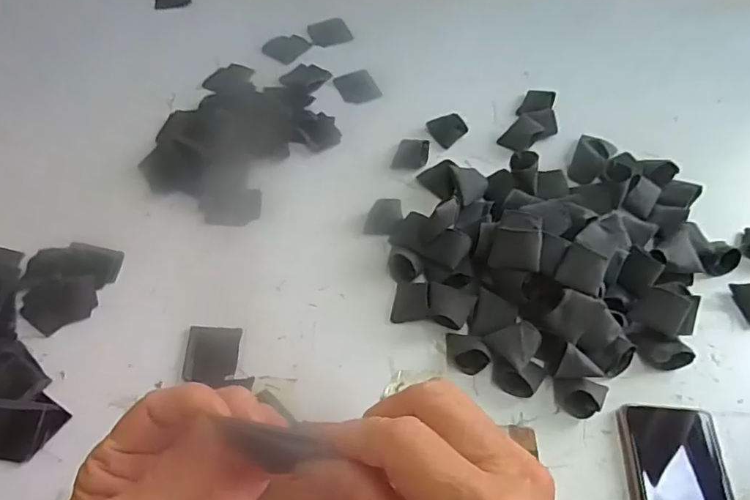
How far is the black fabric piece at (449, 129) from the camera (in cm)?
59.4
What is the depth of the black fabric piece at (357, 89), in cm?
63.8
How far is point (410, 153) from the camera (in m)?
0.56
